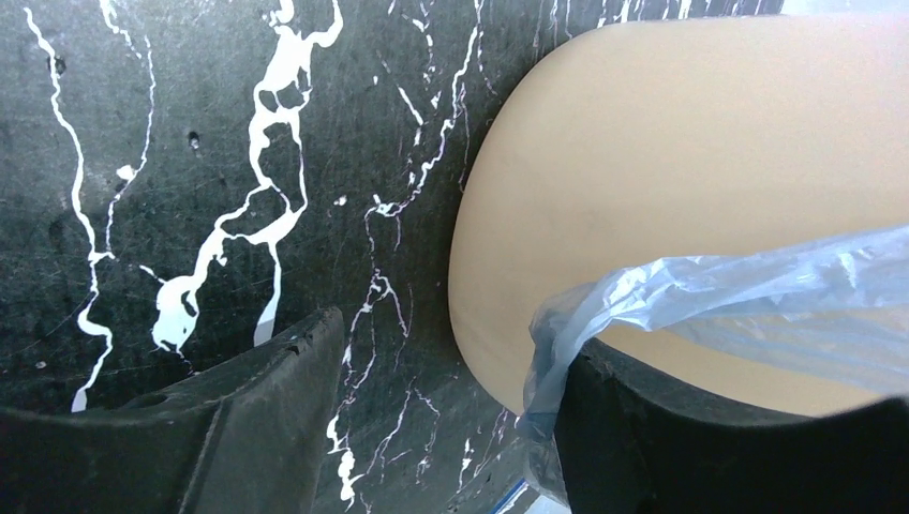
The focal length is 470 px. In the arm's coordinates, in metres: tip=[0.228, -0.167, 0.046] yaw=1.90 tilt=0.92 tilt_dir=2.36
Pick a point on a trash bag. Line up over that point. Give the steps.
Trash bag: pixel (800, 307)
Spot straight below the gripper: (364, 278)
Gap right in the picture ≈ 0.026 m
Gap up in the picture ≈ 0.028 m (measured parallel to the ground, though from here the point appears below the landing spot)
Picture right, in the arm's axes = (cos(yaw), sin(yaw)) = (cos(1.90), sin(1.90)) = (-0.323, 0.946)
Picture up, in the arm's axes = (-sin(yaw), cos(yaw)) = (-0.946, -0.323)
Move = gap right * picture right + gap up * picture up = 0.026 * (-0.323, 0.946) + 0.028 * (-0.946, -0.323) = (-0.035, 0.016) m
Target = tip + move = (0.228, -0.167) + (-0.035, 0.016) = (0.193, -0.151) m
Distance to move = sqrt((-0.035)^2 + 0.016^2) = 0.038 m
Already lined up (within 0.02 m)? 0.038 >= 0.02, so no
